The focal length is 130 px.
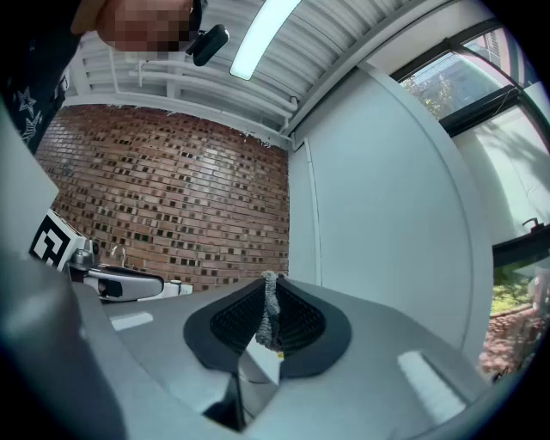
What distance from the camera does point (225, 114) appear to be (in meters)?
1.105

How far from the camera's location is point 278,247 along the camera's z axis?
3.852ft

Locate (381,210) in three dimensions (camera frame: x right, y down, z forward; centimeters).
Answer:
(55.7, -2.8, 55.3)

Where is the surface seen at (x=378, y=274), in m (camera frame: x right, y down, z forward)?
(0.520, 0.289, 0.508)

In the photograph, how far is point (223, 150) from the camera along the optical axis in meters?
1.145

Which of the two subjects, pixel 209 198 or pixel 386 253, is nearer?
pixel 386 253

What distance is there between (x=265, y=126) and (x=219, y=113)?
0.518 metres

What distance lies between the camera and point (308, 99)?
1088 mm

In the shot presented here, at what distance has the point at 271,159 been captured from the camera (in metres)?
1.417

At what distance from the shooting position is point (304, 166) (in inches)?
48.25

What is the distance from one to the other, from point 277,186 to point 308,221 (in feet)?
1.761

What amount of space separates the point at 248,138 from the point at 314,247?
1336 millimetres

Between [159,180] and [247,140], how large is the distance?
0.986 m

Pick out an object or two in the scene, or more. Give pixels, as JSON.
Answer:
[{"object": "thin grey fabric strip", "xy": [270, 305]}]

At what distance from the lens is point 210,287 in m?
0.818

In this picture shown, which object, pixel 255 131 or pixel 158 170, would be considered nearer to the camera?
pixel 158 170

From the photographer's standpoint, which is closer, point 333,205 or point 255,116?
point 333,205

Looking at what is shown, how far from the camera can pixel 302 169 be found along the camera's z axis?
126.0cm
